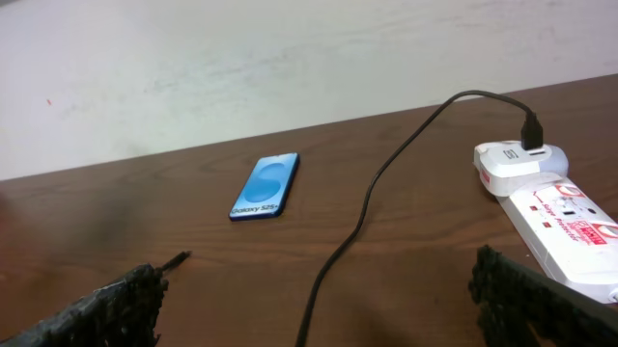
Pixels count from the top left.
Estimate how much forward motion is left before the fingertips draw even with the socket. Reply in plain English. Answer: Measured along the approach axis, the fingertips are short of the socket by 14.3 centimetres.
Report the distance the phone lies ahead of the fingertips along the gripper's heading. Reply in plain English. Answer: Along where the gripper points, the separation between its tips and the phone is 32.5 centimetres.
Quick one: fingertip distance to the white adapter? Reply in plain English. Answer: From the end effector fingertips to the white adapter it is 27.9 centimetres.
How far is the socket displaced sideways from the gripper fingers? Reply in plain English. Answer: The horizontal offset in the image from the tool tip to the socket is 21.1 centimetres to the right.
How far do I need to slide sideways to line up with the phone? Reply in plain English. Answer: The sideways correction needed to align the end effector with the phone is 6.1 centimetres to the left.
